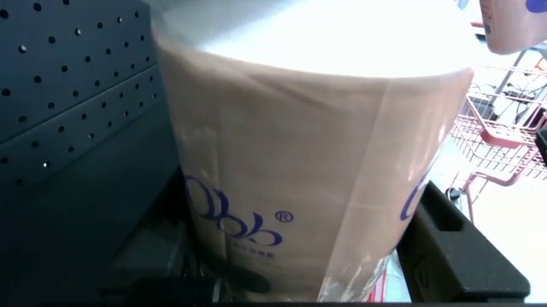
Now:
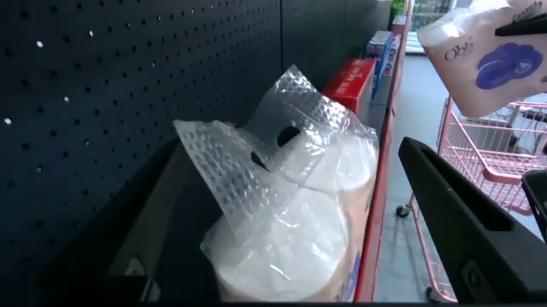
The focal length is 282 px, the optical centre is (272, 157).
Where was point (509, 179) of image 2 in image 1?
[508, 142]
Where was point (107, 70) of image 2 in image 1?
out of view
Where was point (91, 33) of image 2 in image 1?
out of view
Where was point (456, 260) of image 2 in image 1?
on the gripper
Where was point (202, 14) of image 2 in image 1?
out of view
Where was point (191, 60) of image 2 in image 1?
out of view
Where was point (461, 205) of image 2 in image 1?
on the gripper
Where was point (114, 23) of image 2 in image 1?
out of view
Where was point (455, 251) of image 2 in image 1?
on the gripper
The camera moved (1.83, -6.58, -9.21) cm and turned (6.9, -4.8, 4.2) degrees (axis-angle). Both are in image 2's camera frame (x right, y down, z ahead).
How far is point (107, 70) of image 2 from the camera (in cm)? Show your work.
In image 1: out of view, so can't triangulate
Estimated depth ≈ 32.3 cm
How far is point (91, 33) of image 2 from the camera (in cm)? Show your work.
In image 1: out of view, so can't triangulate
Estimated depth ≈ 30.1 cm
